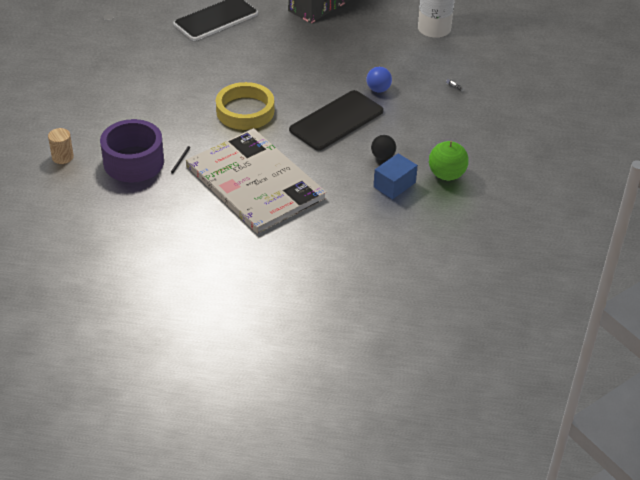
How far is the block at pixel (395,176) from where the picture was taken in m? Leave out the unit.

1.78

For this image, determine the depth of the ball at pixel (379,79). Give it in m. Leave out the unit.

1.96

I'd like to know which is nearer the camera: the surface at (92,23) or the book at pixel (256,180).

book at pixel (256,180)

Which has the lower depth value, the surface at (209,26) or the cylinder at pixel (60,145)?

cylinder at pixel (60,145)

